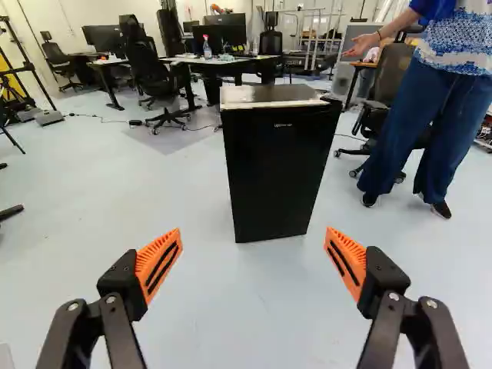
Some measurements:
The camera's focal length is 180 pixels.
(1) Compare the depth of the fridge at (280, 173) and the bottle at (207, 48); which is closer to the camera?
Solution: fridge
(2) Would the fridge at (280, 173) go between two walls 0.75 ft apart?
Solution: No
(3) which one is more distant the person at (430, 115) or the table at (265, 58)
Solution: table
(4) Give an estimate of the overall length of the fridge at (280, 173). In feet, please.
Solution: 2.8
